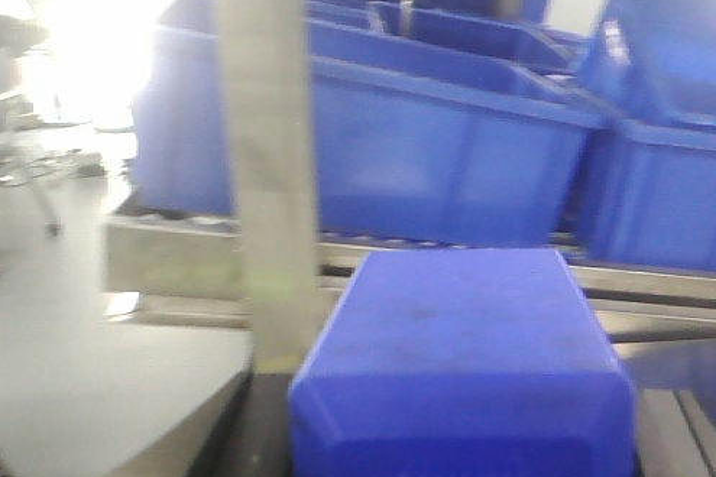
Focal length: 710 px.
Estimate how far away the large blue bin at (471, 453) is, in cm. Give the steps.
Real span ≈ 4.3 cm
Opposite edges: (292, 453), (632, 453)
Apparent span = 632 − 292 = 340 px
Distance from the camera = focal length × real span / apparent span = 710 × 4.3 / 340 = 9.0 cm
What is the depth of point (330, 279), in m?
0.661
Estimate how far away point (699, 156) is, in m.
0.741
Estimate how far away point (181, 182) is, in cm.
67.1
